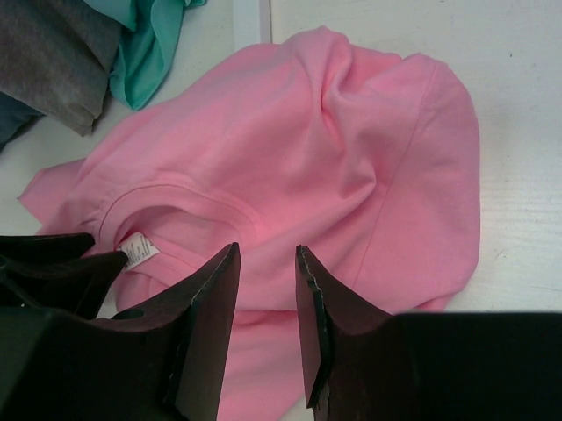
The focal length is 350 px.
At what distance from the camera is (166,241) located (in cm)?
29.5

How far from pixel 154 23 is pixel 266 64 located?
15.6cm

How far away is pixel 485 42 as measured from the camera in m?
0.248

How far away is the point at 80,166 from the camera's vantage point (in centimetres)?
38.0

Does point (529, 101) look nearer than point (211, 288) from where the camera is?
No

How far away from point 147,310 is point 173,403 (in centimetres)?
2.1

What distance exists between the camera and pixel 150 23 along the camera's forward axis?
1.150 ft

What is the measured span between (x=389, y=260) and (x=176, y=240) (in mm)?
171

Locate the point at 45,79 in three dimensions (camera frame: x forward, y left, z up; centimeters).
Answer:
(33.6, 23.3, 13.5)

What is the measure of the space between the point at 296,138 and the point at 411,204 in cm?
9.2

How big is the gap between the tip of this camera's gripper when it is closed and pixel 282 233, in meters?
0.107

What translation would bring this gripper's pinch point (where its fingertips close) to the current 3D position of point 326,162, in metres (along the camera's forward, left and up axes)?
(0.097, -0.038, 0.055)

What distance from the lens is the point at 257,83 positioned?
255mm

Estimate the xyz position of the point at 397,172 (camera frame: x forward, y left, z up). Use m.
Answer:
(0.236, -0.080, 0.030)

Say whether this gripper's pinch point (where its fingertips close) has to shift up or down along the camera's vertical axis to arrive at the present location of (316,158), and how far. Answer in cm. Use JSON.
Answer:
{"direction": "up", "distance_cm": 5.8}

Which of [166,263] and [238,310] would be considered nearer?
[238,310]

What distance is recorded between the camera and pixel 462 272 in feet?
0.711

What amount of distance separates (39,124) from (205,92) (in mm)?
301

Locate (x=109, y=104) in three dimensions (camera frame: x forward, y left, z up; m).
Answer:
(0.394, 0.198, 0.128)

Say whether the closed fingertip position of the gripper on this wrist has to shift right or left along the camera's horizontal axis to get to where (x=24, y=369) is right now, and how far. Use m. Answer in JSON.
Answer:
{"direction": "left", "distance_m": 0.017}

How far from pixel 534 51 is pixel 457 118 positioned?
84mm

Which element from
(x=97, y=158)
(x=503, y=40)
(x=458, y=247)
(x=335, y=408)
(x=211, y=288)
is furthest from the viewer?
(x=97, y=158)

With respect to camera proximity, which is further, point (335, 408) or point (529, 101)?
point (529, 101)

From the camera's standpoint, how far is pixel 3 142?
1.499 feet

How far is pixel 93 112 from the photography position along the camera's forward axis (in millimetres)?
376

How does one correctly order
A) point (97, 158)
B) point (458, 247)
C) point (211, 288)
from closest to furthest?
1. point (211, 288)
2. point (458, 247)
3. point (97, 158)

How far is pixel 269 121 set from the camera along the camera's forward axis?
240mm
